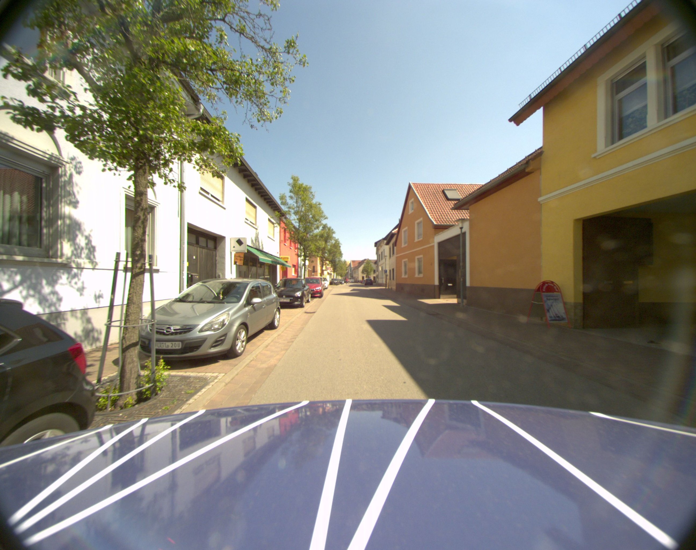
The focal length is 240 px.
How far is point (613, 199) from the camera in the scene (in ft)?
20.3

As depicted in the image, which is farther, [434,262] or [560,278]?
[434,262]

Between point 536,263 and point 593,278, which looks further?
point 536,263

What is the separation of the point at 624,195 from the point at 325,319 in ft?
30.4

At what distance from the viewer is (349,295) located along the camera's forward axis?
21.9 m

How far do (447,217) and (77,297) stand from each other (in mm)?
18962

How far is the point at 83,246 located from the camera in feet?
16.0

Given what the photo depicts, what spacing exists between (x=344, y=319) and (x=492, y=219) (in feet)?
26.0

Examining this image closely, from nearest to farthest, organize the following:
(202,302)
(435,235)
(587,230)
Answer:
(202,302), (587,230), (435,235)

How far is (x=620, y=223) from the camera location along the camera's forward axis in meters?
7.35

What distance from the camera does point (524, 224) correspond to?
357 inches

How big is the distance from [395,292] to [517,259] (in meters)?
16.8

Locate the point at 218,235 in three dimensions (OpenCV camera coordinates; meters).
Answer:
(-5.63, -1.80, 10.49)

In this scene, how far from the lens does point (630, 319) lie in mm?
7412

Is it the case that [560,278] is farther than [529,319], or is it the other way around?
[529,319]

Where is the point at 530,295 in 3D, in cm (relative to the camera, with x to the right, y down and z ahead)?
(649, 64, 875)

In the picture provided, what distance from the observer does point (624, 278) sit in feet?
24.1

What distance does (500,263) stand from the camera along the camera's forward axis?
10424mm

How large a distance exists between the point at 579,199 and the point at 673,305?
16.6 ft

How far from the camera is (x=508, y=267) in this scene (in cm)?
986

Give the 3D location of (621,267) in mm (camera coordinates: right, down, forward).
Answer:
(8194, -296, 7369)

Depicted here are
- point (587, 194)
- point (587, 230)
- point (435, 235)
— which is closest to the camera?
point (587, 194)

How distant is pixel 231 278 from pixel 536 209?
42.0 feet
